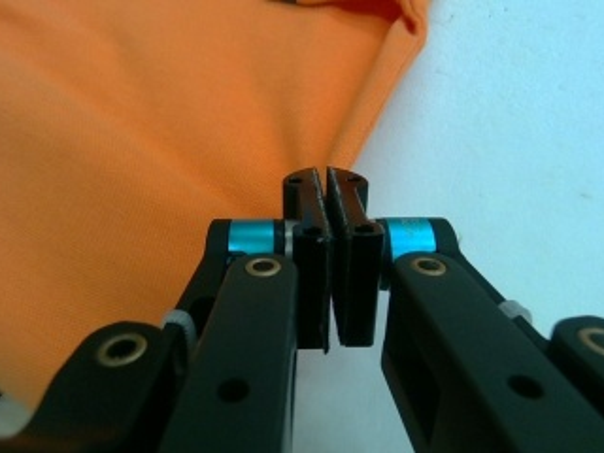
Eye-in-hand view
what is distance of pixel [504, 291] to the camera
Answer in inches. Say it as you would aloud. Five inches.
Is pixel [414, 67] in front of pixel [448, 167], as seen from the camera? No.
Which object, pixel [495, 187] or pixel [19, 280], has more distance to the camera? Pixel [495, 187].
